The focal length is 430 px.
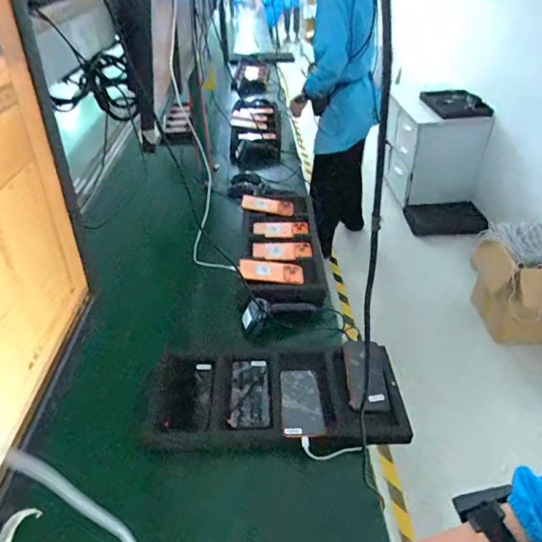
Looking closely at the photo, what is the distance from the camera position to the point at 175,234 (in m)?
1.026

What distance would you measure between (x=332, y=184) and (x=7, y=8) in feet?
8.199

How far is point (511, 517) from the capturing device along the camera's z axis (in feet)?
1.405

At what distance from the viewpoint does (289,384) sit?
88.2 cm

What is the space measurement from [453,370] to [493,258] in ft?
2.463

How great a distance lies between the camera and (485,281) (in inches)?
64.15

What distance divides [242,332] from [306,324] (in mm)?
154

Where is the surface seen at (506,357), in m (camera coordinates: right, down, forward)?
(1.084, 0.399, 1.982)

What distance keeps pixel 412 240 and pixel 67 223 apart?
2.170 metres

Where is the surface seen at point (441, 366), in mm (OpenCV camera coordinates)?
(856, 481, 2162)

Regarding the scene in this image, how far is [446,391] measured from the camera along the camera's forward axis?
6.845 ft

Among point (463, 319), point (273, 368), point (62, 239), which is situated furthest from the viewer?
point (463, 319)

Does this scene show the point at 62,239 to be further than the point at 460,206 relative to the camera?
No

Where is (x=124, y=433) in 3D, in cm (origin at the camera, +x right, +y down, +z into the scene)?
(-27.1, 30.1, 79.6)

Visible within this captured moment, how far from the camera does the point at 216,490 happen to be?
789 mm

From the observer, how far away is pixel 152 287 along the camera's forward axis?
0.991 metres

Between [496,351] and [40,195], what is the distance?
7.023 ft

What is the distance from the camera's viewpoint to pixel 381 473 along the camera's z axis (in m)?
1.420

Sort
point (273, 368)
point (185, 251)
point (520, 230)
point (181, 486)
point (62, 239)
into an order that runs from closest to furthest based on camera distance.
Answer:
point (62, 239) < point (181, 486) < point (273, 368) < point (185, 251) < point (520, 230)

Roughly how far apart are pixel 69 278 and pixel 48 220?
0.206 feet

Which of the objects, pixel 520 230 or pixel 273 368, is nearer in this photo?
pixel 273 368

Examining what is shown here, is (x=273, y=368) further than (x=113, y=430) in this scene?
Yes

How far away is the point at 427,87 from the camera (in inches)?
90.08
